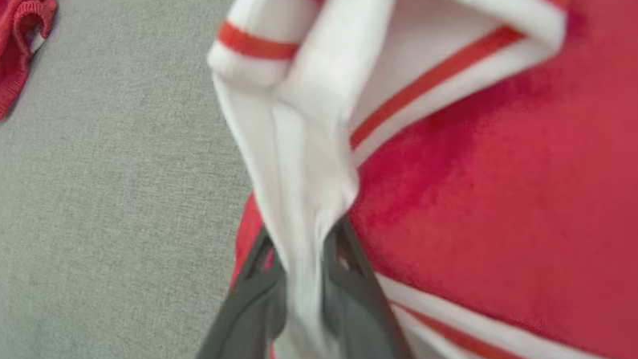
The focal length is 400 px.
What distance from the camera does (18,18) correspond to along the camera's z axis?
0.331m

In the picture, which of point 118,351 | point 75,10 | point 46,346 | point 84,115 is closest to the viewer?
point 118,351

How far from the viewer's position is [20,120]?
0.328 m

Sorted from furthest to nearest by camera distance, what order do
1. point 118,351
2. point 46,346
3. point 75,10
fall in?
point 75,10 → point 46,346 → point 118,351

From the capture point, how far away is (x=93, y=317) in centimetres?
20.8

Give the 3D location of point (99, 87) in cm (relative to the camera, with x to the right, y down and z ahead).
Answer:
(-15.4, -6.5, 26.9)

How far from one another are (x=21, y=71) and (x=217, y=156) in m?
0.298

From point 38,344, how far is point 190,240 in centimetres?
14.8

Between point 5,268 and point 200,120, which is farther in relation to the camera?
point 5,268

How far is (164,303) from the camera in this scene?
18.2 cm

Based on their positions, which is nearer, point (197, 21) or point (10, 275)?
point (197, 21)

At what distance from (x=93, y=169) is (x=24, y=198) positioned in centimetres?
9.3

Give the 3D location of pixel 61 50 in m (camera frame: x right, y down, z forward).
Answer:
(-0.224, -0.113, 0.329)

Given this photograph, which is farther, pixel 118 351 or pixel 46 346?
pixel 46 346

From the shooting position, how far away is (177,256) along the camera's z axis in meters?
0.184

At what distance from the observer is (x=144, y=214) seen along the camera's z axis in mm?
205

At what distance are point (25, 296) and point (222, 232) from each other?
7.24 inches

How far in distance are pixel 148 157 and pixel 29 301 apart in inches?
5.55

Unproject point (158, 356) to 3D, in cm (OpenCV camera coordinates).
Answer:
(-7.5, 8.3, 17.7)

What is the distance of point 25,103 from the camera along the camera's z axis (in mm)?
337

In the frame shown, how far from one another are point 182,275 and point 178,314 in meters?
0.017

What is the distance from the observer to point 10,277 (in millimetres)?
267

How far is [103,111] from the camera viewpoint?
0.257m
